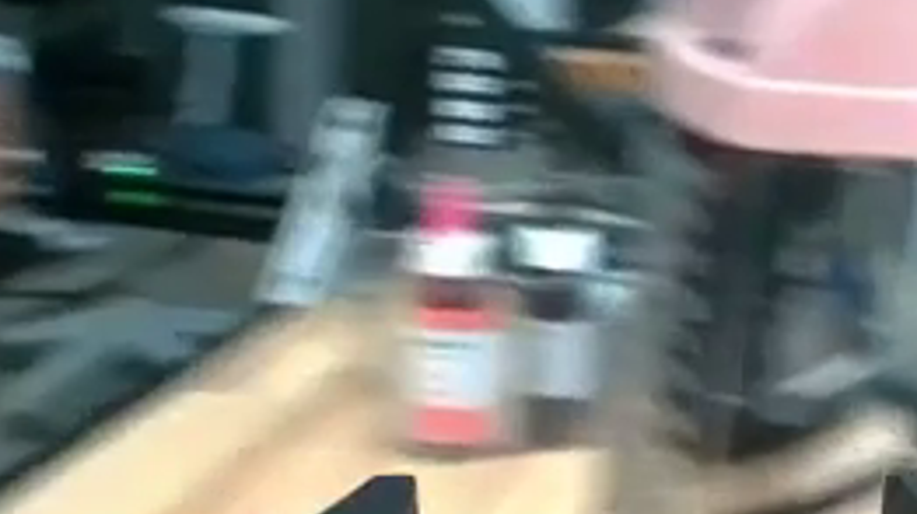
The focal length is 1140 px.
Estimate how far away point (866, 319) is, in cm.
27.0
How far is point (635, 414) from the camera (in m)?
0.31
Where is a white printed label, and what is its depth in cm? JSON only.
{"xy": [453, 354], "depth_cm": 48.9}
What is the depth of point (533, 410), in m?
0.51
